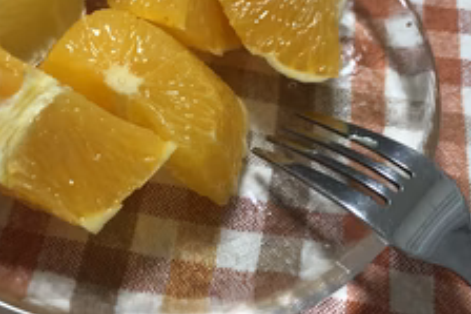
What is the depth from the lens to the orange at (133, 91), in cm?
17.3
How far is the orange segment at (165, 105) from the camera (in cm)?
17.3
